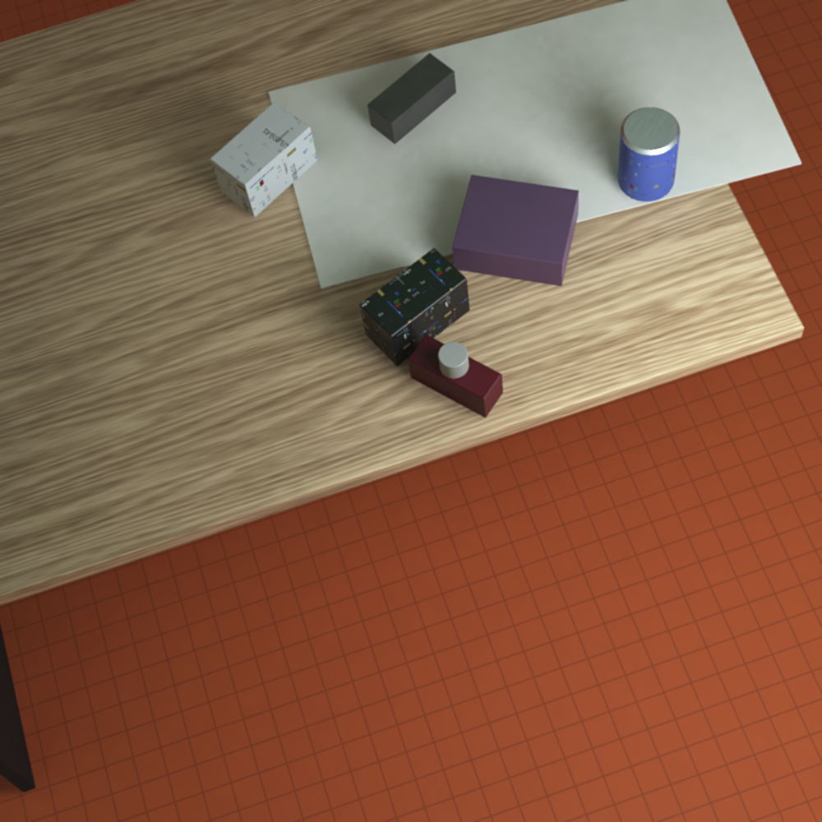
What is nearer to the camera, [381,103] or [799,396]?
[381,103]

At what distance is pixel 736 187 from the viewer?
2.845 m

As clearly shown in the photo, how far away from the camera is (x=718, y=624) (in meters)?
2.471

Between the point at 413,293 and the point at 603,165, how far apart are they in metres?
0.347

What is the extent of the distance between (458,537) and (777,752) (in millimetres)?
608

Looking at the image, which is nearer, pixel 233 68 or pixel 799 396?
pixel 233 68

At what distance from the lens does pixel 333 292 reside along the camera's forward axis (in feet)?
6.581

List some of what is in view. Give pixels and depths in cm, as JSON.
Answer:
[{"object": "block", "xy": [412, 98], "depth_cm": 207.6}]

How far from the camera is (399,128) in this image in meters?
2.082

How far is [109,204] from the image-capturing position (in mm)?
2098

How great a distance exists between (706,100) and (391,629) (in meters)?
0.976

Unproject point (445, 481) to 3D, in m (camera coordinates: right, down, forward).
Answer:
(0.059, 0.119, 2.623)

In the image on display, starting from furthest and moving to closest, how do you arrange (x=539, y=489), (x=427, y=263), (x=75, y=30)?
(x=539, y=489) → (x=75, y=30) → (x=427, y=263)

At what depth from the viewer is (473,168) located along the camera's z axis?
6.800 ft

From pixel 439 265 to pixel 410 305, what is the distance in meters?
0.066

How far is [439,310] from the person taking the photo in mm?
1918

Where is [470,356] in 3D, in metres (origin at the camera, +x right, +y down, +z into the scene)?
(0.075, -0.068, 1.946)

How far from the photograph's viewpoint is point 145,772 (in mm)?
2438
